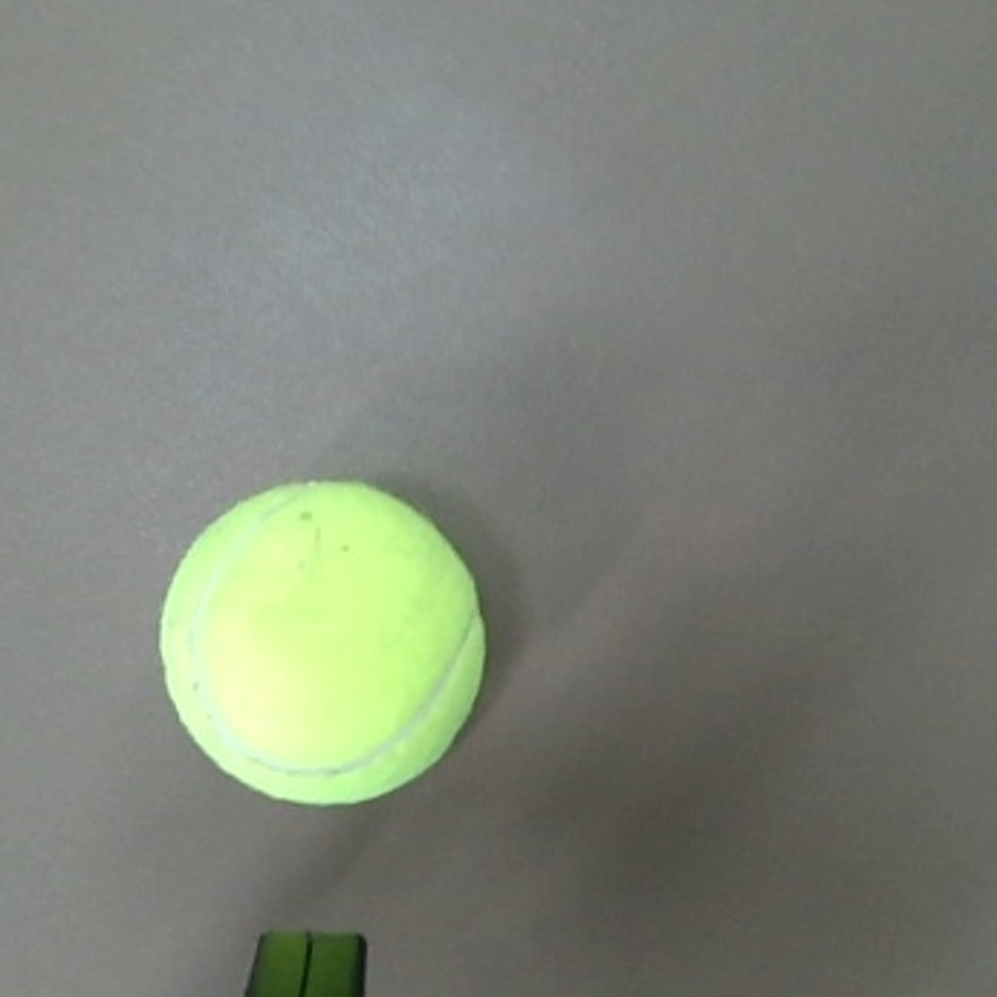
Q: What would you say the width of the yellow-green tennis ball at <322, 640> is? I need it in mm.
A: Roughly 65 millimeters
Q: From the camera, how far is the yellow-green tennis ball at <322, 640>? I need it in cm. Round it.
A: Roughly 22 centimeters
